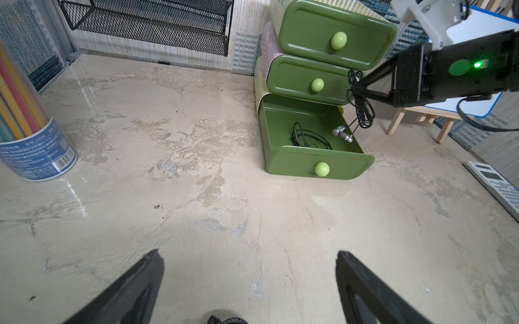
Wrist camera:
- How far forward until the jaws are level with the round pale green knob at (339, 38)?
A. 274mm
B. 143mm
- A
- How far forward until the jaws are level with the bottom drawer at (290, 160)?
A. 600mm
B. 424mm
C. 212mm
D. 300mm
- C
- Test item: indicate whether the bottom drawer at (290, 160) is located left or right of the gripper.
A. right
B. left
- A
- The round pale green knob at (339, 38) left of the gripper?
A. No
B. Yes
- A
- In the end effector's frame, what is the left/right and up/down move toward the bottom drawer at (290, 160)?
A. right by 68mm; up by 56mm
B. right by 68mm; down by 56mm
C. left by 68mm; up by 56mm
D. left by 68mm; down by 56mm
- B
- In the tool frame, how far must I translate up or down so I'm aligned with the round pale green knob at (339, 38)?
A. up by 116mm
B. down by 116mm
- A
